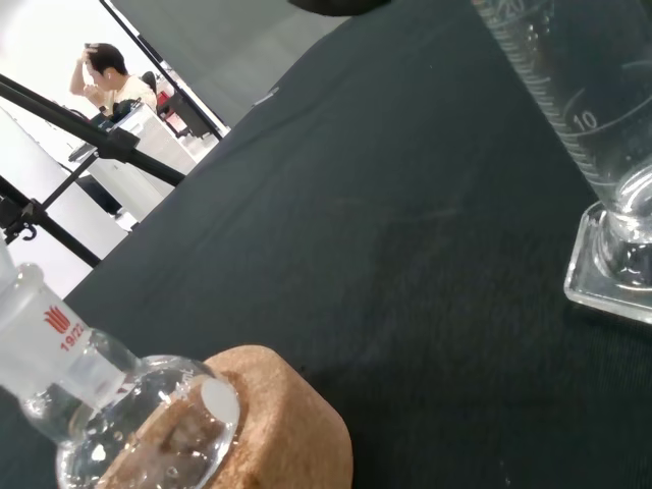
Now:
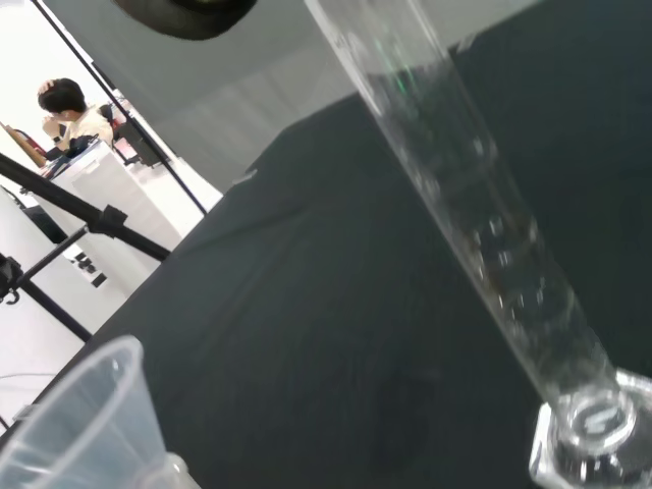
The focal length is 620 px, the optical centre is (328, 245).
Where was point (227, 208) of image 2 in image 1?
[246, 125]
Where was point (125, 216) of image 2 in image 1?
[138, 139]
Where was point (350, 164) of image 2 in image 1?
[374, 52]
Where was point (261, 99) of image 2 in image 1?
[298, 45]
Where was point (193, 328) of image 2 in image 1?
[194, 234]
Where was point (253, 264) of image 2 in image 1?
[262, 164]
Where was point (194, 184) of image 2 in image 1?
hidden
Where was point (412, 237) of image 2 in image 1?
[437, 94]
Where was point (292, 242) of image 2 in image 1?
[305, 136]
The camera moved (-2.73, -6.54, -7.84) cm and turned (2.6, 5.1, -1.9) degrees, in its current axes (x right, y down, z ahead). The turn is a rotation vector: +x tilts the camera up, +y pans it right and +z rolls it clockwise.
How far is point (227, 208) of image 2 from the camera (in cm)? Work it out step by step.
Same point in image 1: (246, 125)
Lens distortion: small
Without the rotation = (246, 125) rotated by (-2.6, -5.1, 1.9) degrees = (194, 149)
Shift in y = 149 - 208 = -59 px
Pixels from centre = 149 - 245 = -96 px
Depth = (focal length * move down - pixels from centre * move ahead) / shift = (620 * (-6.54) - (-96) * (-7.84)) / (-59) = (-4054.8 - 752.64) / (-59) = -4807.44 / (-59) = 81.5 cm
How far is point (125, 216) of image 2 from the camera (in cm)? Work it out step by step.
Same point in image 1: (138, 139)
Lens distortion: small
Without the rotation = (138, 139) rotated by (-2.6, -5.1, 1.9) degrees = (81, 158)
Shift in y = 158 - 216 = -58 px
Pixels from centre = 158 - 245 = -87 px
Depth = (focal length * move down - pixels from centre * move ahead) / shift = (620 * (-6.54) - (-87) * (-7.84)) / (-58) = (-4054.8 - 682.08) / (-58) = -4736.88 / (-58) = 81.7 cm
